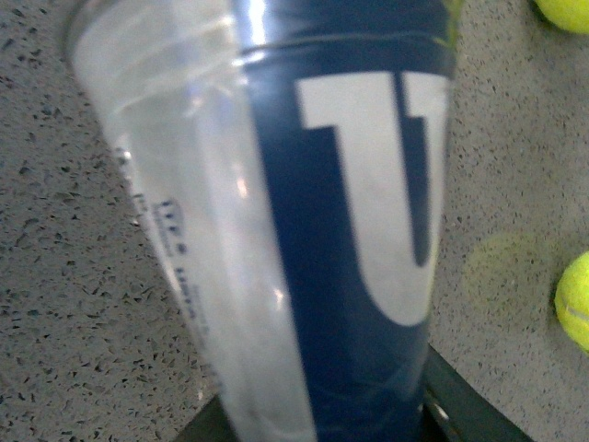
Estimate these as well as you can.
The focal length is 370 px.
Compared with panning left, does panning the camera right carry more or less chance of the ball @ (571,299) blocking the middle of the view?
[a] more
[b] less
[a]
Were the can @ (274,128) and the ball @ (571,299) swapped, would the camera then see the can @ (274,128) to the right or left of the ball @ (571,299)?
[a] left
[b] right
[b]
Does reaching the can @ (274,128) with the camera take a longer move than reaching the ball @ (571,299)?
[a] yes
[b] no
[b]
